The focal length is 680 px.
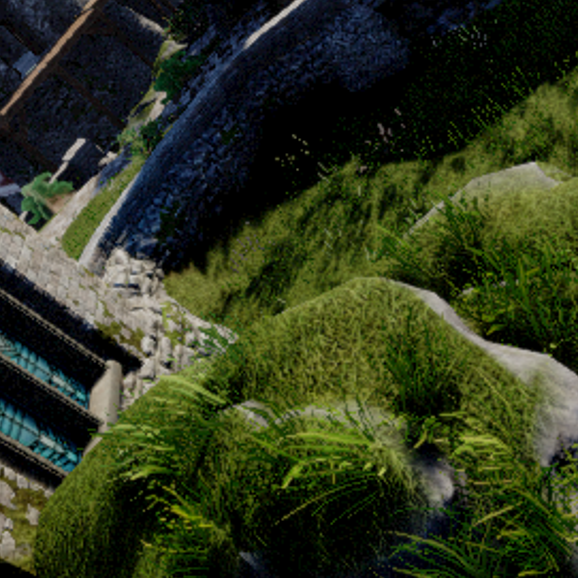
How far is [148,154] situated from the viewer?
17340 millimetres

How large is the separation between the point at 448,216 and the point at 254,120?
10.1 metres

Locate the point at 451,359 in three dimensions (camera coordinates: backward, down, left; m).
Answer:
(-5.48, 0.47, -1.22)

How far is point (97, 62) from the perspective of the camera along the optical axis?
116 ft

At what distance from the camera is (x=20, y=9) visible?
1289 inches

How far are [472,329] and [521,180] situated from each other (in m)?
2.26

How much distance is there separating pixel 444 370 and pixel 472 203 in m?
2.71

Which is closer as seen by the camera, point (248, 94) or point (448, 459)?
point (448, 459)

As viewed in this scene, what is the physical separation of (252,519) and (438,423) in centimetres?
148

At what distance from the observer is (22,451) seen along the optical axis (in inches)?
324

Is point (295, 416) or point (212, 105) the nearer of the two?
point (295, 416)

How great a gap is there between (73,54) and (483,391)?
34713 mm

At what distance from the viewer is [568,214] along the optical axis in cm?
677

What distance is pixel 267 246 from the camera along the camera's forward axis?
49.7 ft

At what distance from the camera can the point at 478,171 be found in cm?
1202

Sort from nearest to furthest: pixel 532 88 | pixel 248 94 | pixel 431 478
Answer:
pixel 431 478
pixel 532 88
pixel 248 94

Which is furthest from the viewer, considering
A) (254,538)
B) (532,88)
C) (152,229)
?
(152,229)

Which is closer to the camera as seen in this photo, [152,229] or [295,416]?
[295,416]

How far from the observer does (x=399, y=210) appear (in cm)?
1289

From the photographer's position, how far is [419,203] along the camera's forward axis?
12.7 metres

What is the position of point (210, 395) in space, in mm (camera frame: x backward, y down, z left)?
(-6093, 831, 676)

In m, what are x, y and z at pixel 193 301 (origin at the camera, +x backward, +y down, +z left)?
(-14.71, 0.15, 2.03)

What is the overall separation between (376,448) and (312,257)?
29.5ft
